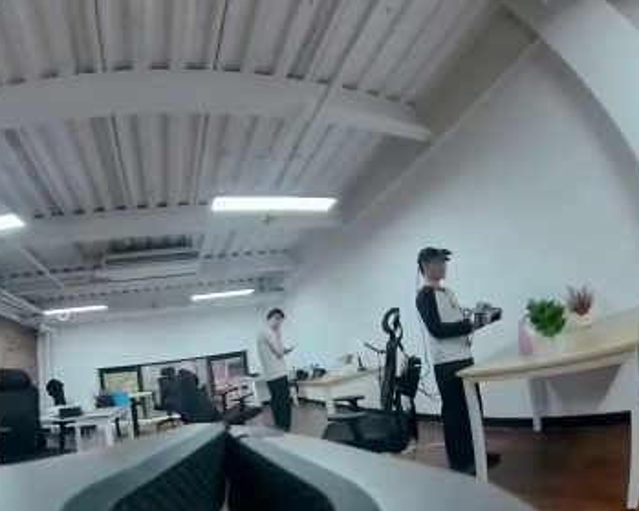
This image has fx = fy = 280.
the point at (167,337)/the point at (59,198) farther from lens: point at (167,337)
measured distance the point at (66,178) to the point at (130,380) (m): 3.48
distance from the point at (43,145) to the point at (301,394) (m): 5.64
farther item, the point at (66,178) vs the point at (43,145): point at (66,178)
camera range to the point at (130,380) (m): 3.56
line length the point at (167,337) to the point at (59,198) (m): 3.02
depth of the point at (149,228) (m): 2.65
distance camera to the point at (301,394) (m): 5.21
